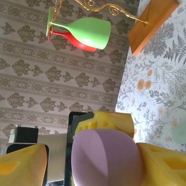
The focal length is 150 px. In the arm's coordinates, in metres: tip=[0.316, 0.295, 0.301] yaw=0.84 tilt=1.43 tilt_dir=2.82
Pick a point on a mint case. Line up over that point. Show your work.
Mint case: pixel (185, 133)
Going straight down, the gripper lands at: (90, 150)
Offset right in the image ≈ -0.122 m, ignoring height (the point only appears right of the landing spot because of the viewpoint)
Offset up in the image ≈ 0.102 m
Image right, in the arm's axes = (cos(yaw), sin(yaw)) = (cos(0.84), sin(0.84)) = (0.667, 0.745)
Image up, in the arm's axes = (-sin(yaw), cos(yaw)) = (-0.745, 0.667)
Move = offset right × image right + offset up × image up = -0.122 × (0.667, 0.745) + 0.102 × (-0.745, 0.667) = (-0.157, -0.023) m
Target = tip + move = (0.316, 0.295) + (-0.157, -0.023) = (0.159, 0.272) m
Distance to move = √((-0.157)² + (-0.023)²) = 0.159 m
Lined up to begin with (within 0.02 m)? 0.159 ≥ 0.02, so no
